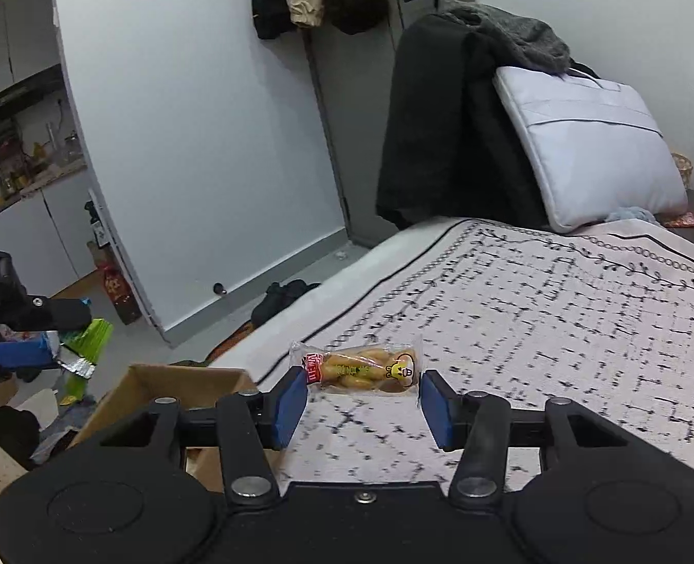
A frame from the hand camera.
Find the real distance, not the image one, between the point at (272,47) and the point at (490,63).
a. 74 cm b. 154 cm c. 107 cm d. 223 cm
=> c
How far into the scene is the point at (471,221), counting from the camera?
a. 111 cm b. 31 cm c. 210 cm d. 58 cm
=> d
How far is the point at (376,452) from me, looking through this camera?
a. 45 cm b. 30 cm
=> b
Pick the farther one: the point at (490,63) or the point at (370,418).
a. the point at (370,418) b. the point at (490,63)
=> b
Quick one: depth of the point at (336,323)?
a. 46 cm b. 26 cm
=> a
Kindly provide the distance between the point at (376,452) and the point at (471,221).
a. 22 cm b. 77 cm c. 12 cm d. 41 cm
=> d
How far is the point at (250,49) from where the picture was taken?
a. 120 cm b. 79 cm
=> a
